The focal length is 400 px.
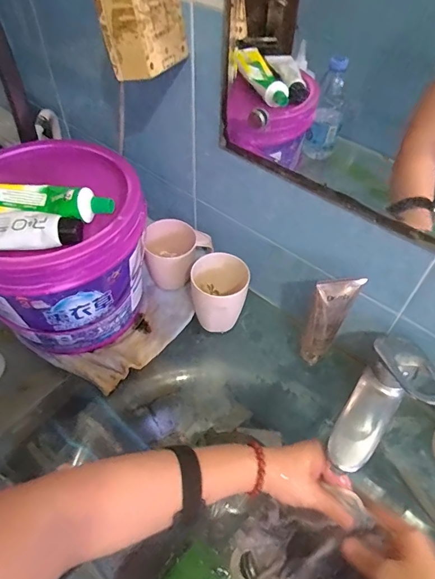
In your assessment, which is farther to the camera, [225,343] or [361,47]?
[361,47]

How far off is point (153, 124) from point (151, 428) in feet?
1.439

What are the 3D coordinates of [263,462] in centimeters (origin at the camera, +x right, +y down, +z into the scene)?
(4.8, 18.1, 41.7)

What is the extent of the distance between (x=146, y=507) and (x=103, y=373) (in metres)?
0.216

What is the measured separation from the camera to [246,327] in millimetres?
604

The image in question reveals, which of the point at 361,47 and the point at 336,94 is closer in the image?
the point at 336,94

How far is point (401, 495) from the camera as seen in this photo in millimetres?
491

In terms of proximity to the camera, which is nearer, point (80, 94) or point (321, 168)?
point (80, 94)

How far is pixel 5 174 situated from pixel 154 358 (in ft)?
1.055

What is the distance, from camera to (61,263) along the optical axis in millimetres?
403

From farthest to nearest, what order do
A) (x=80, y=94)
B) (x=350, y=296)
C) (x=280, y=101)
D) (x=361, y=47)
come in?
(x=361, y=47), (x=80, y=94), (x=280, y=101), (x=350, y=296)

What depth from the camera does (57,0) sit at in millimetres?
638

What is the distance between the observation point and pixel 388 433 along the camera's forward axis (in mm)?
515

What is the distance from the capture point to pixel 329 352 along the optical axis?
579 millimetres

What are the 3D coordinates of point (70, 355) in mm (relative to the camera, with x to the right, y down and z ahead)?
(-204, 92, 554)

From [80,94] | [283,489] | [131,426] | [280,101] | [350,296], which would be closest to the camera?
[283,489]

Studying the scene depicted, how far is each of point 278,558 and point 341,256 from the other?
0.415 meters

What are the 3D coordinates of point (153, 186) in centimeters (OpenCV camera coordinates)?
(-10.8, -17.4, 67.4)

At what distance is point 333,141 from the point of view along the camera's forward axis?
2.883 feet

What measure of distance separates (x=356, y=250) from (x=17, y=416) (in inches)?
19.49

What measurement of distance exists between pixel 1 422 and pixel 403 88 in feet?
6.455

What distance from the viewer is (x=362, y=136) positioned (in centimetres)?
193.1

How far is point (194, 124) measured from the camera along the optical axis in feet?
1.711
